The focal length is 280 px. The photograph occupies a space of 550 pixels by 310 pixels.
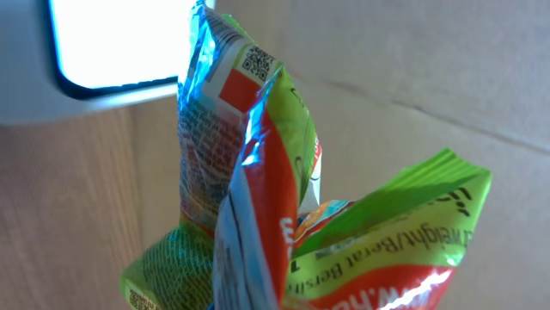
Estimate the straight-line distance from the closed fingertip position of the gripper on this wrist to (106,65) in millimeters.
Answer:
108

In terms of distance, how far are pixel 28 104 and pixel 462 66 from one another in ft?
0.863

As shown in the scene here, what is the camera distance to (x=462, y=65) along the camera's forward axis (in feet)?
0.681

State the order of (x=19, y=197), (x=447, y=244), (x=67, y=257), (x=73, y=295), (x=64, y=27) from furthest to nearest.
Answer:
(x=73, y=295) → (x=67, y=257) → (x=19, y=197) → (x=64, y=27) → (x=447, y=244)

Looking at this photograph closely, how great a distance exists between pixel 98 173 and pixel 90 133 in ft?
0.135

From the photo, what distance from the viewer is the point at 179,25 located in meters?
0.145

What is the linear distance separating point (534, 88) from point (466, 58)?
0.055 metres

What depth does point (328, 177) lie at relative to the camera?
28.6cm

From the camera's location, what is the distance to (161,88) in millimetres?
155

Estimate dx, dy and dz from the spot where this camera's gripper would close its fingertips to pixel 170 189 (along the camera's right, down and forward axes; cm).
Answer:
(-14.0, 1.5, 28.7)

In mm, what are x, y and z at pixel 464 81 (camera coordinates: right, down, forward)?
(148, -56, 212)

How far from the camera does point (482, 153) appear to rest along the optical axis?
0.237 metres

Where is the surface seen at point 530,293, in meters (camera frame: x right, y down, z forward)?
(0.273, 0.147, 0.293)

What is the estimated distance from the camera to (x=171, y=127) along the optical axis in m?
0.331

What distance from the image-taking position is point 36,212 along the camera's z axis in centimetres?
19.2

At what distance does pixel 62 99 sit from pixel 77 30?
0.095ft

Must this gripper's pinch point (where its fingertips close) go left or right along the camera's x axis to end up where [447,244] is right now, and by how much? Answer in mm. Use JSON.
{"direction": "right", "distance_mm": 42}

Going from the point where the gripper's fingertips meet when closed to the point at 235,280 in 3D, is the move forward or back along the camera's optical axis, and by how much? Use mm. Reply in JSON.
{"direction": "back", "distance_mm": 33}

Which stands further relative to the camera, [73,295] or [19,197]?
[73,295]

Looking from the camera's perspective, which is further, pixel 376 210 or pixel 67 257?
pixel 67 257

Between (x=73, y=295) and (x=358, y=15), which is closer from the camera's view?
(x=358, y=15)

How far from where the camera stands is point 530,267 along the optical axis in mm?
279

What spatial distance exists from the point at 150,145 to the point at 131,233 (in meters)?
0.111

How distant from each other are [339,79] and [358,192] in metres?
0.119

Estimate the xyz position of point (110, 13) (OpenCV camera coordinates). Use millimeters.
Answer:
(-67, -58, 114)

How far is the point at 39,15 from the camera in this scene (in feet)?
0.314

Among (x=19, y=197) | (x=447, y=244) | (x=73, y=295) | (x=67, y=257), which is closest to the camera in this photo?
(x=447, y=244)
